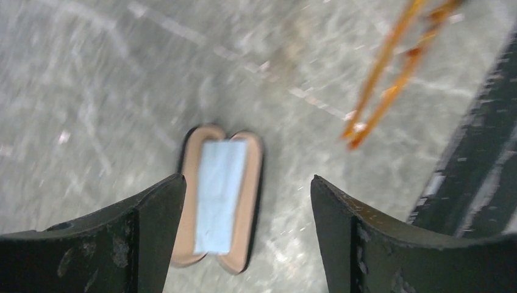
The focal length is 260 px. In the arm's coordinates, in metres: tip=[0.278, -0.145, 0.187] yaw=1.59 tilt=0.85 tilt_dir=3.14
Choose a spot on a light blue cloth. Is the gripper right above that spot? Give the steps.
Light blue cloth: pixel (223, 155)
Where the gripper would land: (250, 157)
Offset right in the image ≈ -0.032 m
Offset up in the image ≈ 0.003 m
Image right, in the arm's axes = (cos(yaw), sin(yaw)) = (cos(1.59), sin(1.59)) = (-0.019, 1.000)
Image up, in the arm's axes = (-sin(yaw), cos(yaw)) = (-1.000, -0.019)
Move = offset right × image right + offset up × image up = -0.032 × (-0.019, 1.000) + 0.003 × (-1.000, -0.019) = (-0.002, -0.032) m
New position = tip + move = (0.278, -0.145) + (-0.002, -0.032) = (0.276, -0.177) m
Length of the move = √((-0.002)² + (-0.032)²) = 0.032 m
Lined up (within 0.02 m)? 0.032 ≥ 0.02, so no
